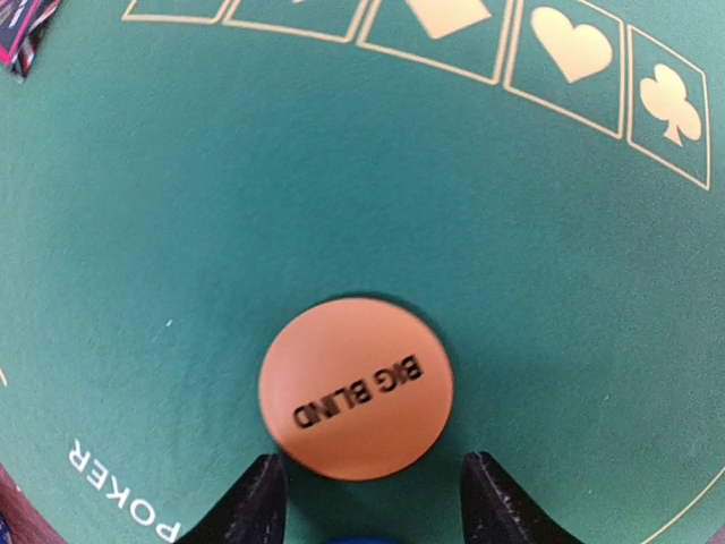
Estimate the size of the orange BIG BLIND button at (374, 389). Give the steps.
Real size ≈ 4.9 cm
Edges: (259, 389), (452, 389)
Size in pixels = 452 - 259 = 193 px
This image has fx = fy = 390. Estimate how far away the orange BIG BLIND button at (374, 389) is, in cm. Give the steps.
Distance = focal length × real size / size in pixels = 390 × 4.9 / 193 = 9.9 cm
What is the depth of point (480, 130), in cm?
10.0
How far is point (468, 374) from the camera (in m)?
0.097
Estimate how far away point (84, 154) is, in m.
0.098
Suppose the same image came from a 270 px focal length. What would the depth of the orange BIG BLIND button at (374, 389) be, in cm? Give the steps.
Distance = focal length × real size / size in pixels = 270 × 4.9 / 193 = 6.9 cm
